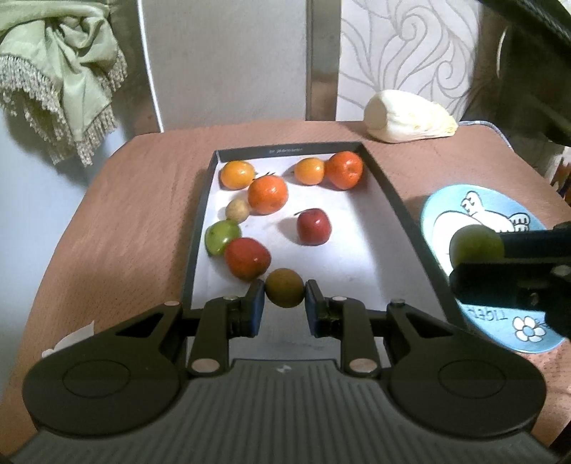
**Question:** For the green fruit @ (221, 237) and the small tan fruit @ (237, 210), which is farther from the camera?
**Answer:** The small tan fruit

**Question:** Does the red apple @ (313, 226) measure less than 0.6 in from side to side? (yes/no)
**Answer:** No

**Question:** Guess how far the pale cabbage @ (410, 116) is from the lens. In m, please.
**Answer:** About 0.345 m

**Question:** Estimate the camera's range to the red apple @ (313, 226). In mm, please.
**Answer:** About 219 mm

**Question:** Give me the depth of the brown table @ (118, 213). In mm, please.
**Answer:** About 273 mm

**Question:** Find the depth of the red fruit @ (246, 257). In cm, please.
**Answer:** About 19.1 cm

